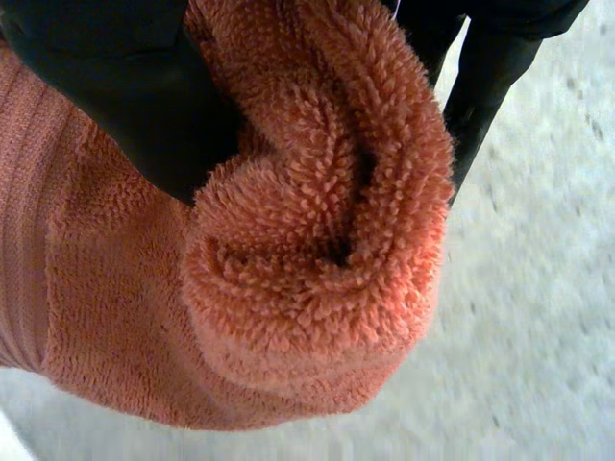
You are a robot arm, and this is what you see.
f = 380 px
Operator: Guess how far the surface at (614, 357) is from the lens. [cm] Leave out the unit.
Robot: 47.3
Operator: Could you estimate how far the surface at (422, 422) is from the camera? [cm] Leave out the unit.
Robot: 43.4
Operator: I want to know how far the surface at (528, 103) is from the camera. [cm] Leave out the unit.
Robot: 55.6
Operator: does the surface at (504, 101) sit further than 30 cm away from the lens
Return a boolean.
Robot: true
